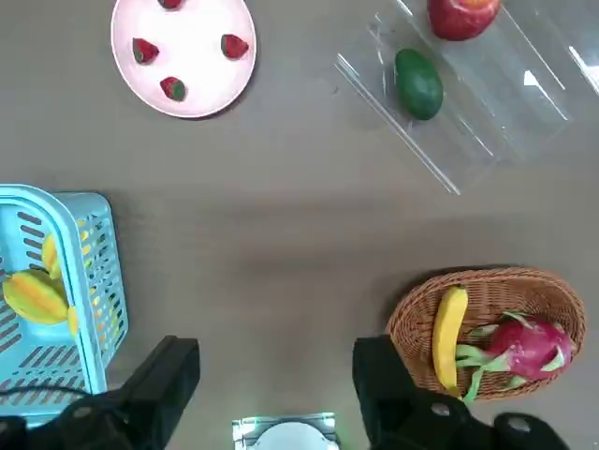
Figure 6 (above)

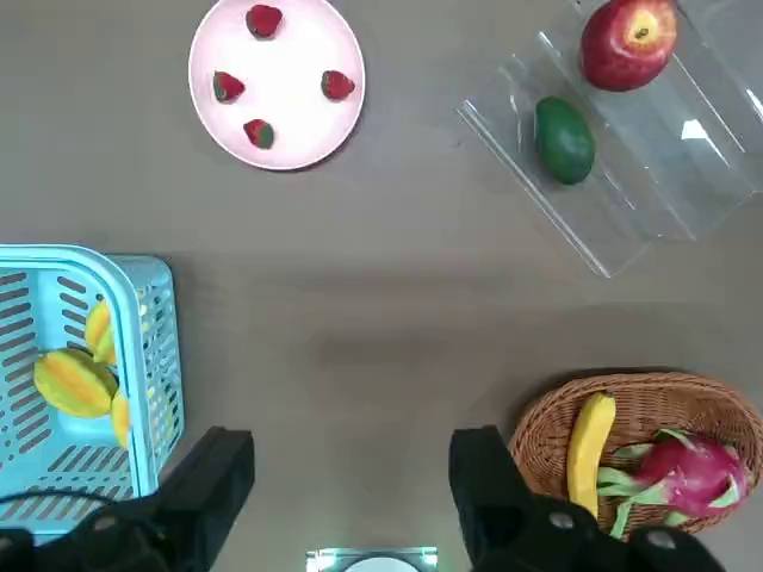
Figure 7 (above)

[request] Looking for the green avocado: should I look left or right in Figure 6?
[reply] Right
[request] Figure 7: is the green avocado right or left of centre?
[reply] Right
